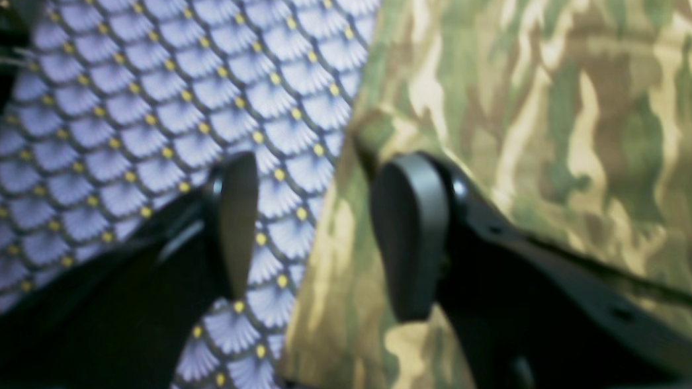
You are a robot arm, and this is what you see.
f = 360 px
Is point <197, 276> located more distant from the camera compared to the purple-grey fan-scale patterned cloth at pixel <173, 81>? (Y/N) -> N.
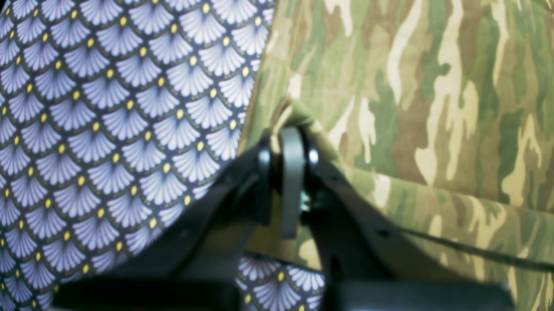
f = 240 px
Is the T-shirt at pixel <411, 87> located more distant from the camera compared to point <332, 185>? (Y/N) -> Y.
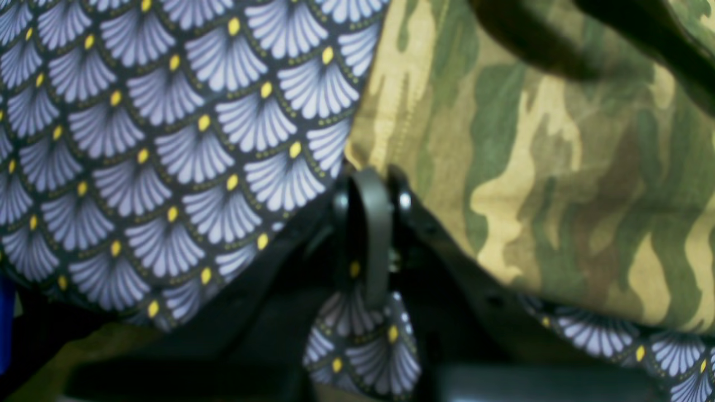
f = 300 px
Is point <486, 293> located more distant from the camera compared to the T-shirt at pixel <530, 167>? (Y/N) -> N.
